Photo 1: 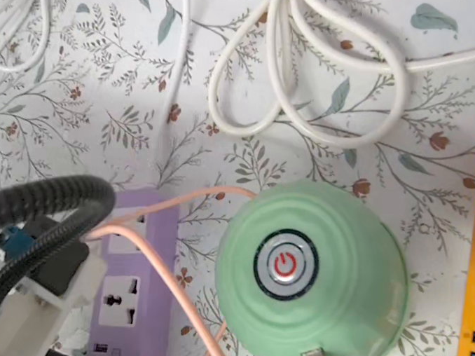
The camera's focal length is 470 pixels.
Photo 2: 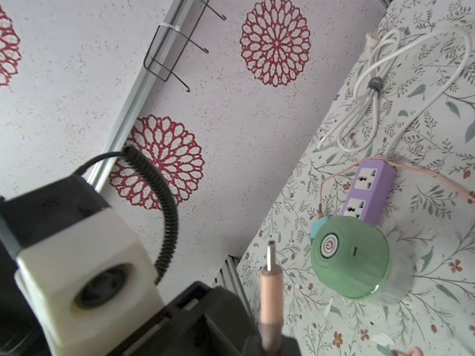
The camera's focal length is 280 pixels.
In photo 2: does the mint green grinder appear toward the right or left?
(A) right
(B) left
A
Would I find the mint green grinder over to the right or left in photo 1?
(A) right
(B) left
A
